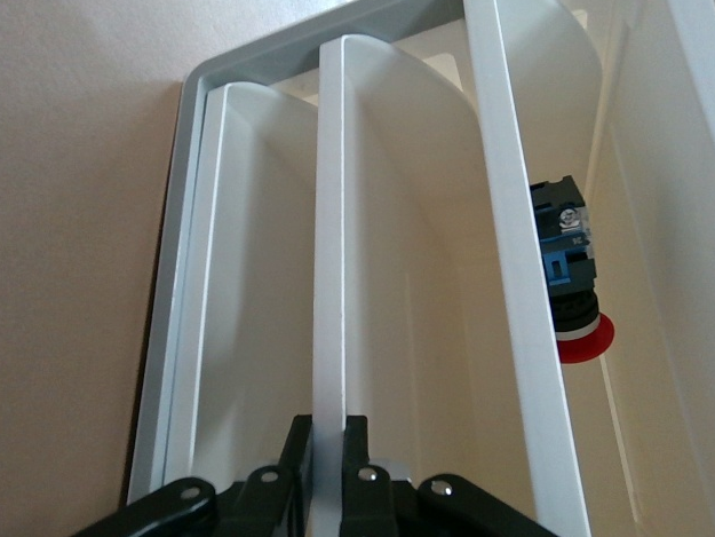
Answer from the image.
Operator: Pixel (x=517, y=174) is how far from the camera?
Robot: I'd estimate 5.8 inches.
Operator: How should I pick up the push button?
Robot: Grip the sides of its dark body.
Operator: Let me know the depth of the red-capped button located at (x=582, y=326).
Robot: I'd say 7.6 inches.
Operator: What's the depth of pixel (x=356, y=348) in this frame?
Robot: Estimated at 6.7 inches.
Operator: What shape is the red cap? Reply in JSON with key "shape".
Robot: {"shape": "round"}
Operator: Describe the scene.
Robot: A pale container with a grey rim is split into compartments by upright dividers. Black gripper fingers are on either side of one divider, and a push button with a red cap is in a compartment on the right. A plain brownish surface lies to the left.
